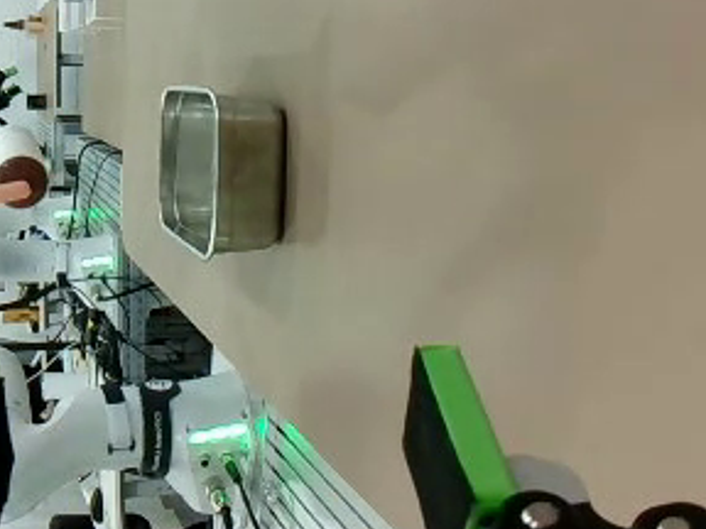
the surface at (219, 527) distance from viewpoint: 1190 mm
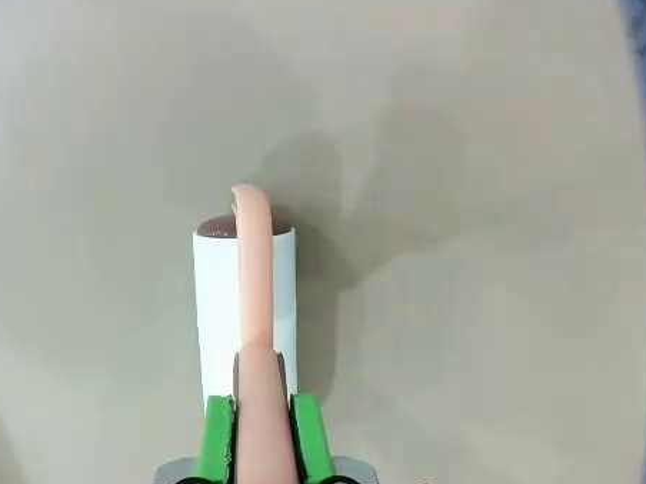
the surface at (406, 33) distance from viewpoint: 211 mm
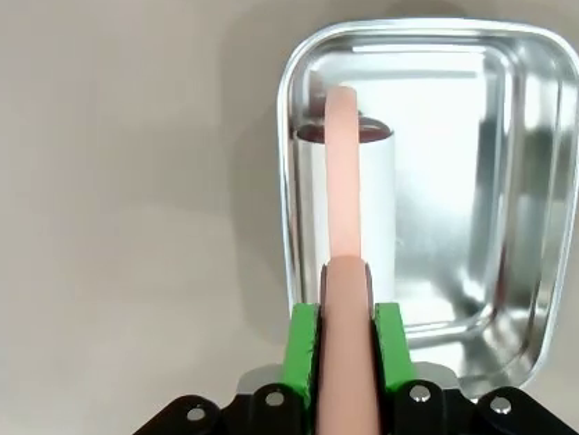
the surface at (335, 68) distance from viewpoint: 224 mm
